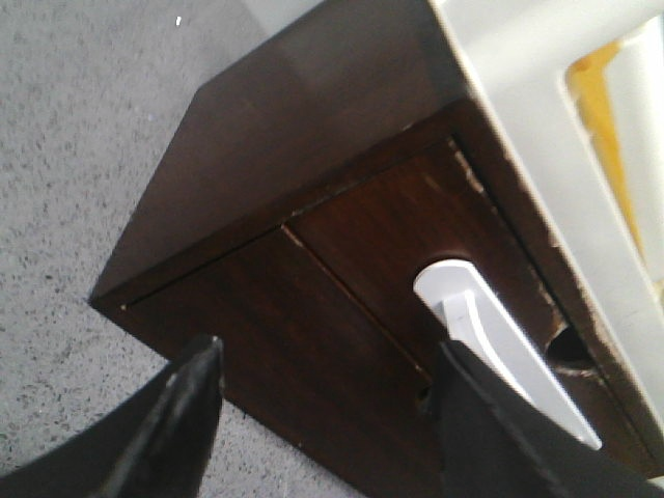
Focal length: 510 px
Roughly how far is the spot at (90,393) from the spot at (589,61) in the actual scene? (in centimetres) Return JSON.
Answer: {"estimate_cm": 25}
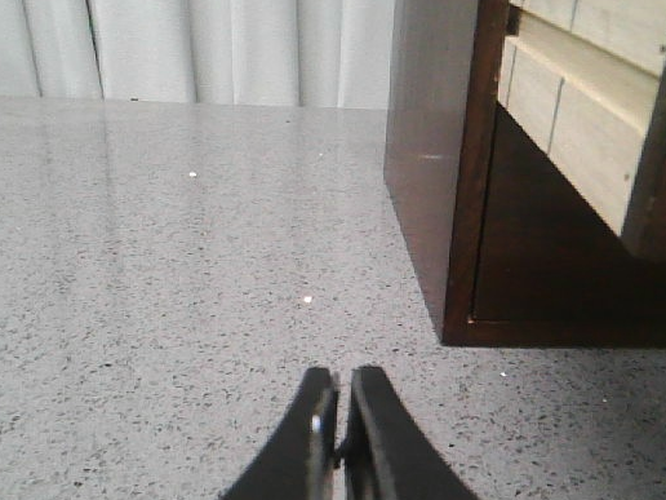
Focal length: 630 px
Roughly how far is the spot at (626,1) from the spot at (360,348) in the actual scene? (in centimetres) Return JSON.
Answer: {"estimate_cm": 19}
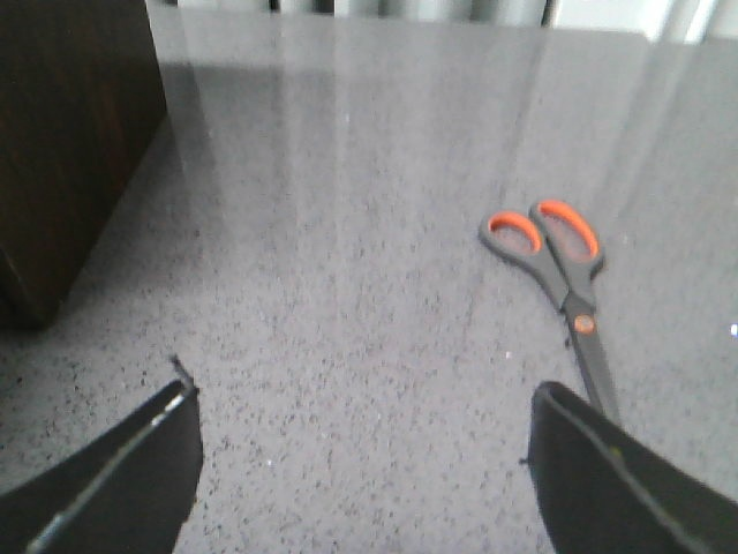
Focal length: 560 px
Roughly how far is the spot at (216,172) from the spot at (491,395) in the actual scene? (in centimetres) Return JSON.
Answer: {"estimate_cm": 27}
